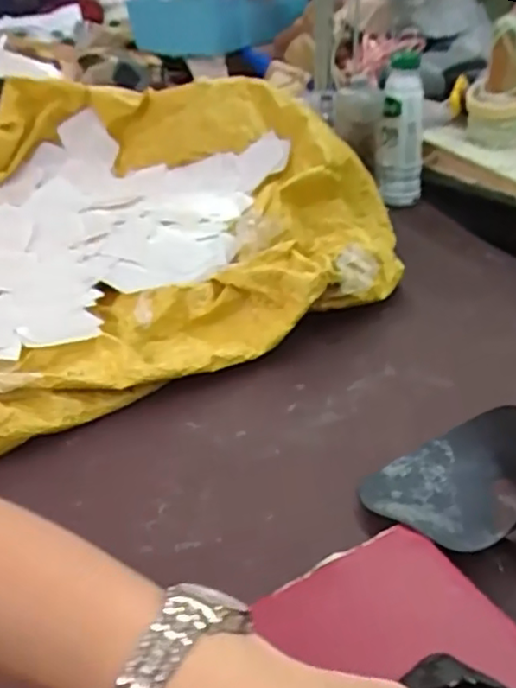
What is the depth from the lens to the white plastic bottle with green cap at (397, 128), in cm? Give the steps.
Opposite edges: (403, 50), (398, 207)
True size parallel to the image plane: about 21.4 cm
Apparent size = sqrt((403 - 398)^2 + (207 - 50)^2) = 157 px
Focal length: about 660 px
Distance from the camera = focal length * true size / apparent size = 660 * 21.4 / 157 = 90.0 cm
